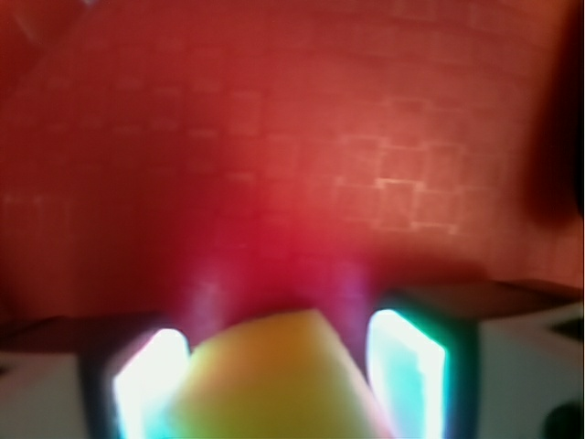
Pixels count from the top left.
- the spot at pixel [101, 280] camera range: 0.066 m
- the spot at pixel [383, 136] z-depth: 0.061 m
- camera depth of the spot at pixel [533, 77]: 0.058 m
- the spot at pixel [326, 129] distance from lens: 0.061 m
